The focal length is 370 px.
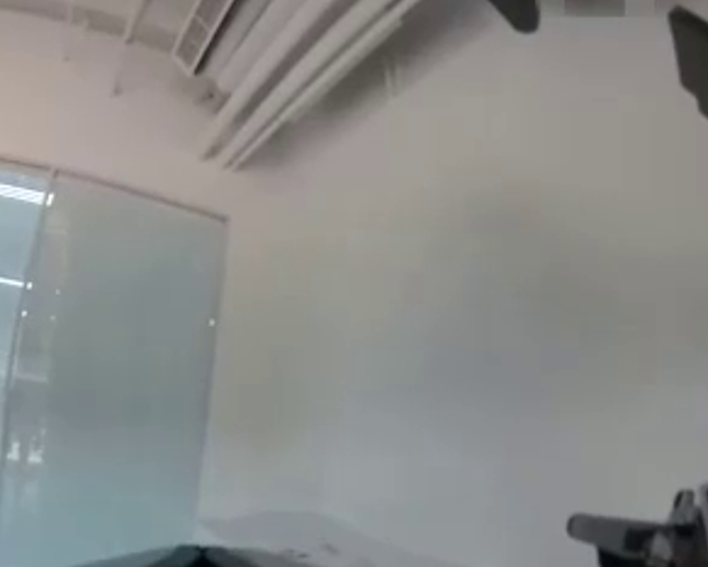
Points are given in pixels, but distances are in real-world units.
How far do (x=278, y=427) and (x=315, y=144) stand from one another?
1.588m

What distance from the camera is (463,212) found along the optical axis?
1370mm

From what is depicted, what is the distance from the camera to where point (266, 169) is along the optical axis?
2461 millimetres

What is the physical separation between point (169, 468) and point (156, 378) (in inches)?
19.39

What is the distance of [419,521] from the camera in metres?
1.074

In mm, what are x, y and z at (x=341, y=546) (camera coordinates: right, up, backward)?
(26, -903, -1126)

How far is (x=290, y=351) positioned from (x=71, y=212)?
1.323 meters

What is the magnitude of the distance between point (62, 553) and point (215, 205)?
2.115m

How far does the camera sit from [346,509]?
1.260 m

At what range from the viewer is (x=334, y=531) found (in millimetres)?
1248

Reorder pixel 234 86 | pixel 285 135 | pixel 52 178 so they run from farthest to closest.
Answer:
pixel 285 135, pixel 234 86, pixel 52 178

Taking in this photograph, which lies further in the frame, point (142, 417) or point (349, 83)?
point (349, 83)

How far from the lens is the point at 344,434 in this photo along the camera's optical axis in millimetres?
1408

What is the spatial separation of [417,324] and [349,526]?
775 millimetres

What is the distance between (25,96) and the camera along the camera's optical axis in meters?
1.423

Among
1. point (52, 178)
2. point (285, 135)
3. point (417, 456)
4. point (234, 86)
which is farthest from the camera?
point (285, 135)

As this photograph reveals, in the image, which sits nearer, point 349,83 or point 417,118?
point 417,118

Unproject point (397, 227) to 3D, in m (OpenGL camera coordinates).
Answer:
(0.173, 0.219, -1.570)

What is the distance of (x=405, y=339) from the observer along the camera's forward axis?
1376 mm

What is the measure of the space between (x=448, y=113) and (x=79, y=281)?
69.63 inches

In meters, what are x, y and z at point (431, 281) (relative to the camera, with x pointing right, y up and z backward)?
(0.269, 0.011, -1.379)

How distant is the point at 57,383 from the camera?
4.086ft

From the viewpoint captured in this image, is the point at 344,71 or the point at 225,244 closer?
the point at 344,71
